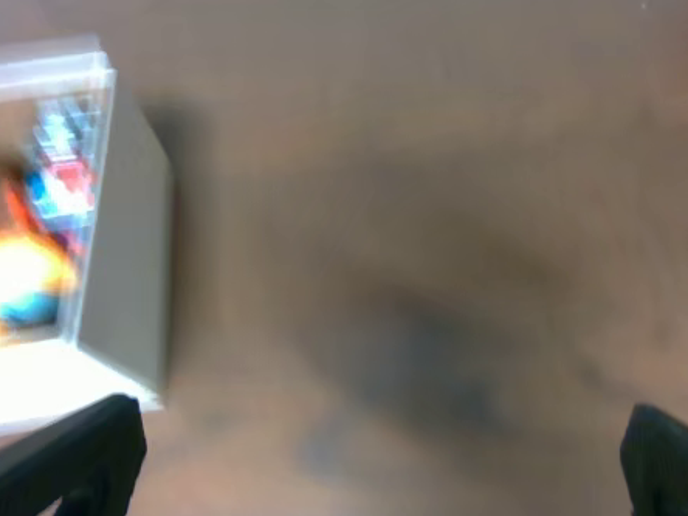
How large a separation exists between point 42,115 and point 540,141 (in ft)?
1.121

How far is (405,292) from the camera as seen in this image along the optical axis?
328 millimetres

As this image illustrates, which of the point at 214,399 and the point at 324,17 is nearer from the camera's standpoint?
the point at 214,399

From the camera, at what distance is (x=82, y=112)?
0.315 m

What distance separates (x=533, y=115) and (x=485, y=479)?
0.273 m

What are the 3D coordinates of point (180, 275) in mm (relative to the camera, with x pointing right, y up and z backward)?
(-110, -12, -348)

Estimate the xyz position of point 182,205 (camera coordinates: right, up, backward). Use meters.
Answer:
(-0.118, 0.039, -0.376)

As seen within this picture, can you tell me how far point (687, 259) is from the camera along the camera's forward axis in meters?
0.322

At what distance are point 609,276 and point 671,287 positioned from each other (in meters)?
0.040

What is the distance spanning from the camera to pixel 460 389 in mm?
296

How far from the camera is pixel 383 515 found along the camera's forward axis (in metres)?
0.269

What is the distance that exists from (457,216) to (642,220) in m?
0.129

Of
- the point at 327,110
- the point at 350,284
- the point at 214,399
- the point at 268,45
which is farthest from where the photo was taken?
the point at 268,45

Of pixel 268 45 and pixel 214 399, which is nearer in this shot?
pixel 214 399

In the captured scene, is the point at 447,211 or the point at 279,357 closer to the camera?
the point at 279,357

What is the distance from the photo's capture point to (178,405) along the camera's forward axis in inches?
12.06

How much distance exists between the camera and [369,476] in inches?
10.95

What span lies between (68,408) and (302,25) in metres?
0.361

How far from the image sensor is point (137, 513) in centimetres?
28.0

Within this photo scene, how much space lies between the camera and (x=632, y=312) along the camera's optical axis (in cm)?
30.8

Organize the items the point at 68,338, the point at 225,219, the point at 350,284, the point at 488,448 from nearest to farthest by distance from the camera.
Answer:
the point at 68,338 < the point at 488,448 < the point at 350,284 < the point at 225,219

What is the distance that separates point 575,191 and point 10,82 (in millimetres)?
373

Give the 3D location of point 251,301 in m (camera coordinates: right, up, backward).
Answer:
(-0.060, -0.028, -0.334)
